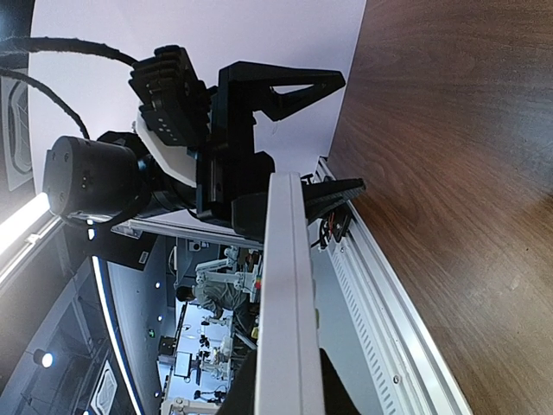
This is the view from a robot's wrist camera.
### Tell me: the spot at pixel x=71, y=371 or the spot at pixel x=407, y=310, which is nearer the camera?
The nearer to the camera, of the spot at pixel x=71, y=371 and the spot at pixel x=407, y=310, is the spot at pixel x=407, y=310.

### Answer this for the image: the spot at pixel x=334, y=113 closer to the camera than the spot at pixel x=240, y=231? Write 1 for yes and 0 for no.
0

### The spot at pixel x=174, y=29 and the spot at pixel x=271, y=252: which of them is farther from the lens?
In this photo, of the spot at pixel x=174, y=29 and the spot at pixel x=271, y=252, the more distant one is the spot at pixel x=174, y=29.

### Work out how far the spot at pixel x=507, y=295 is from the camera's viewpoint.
The spot at pixel x=507, y=295 appears at a camera distance of 176 mm.

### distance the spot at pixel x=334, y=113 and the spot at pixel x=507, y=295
The 3D distance between the spot at pixel x=334, y=113 and the spot at pixel x=507, y=295 comes to 635 mm.

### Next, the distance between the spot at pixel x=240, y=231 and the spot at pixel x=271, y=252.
The vector from the spot at pixel x=240, y=231 to the spot at pixel x=271, y=252 has a length of 74 mm.

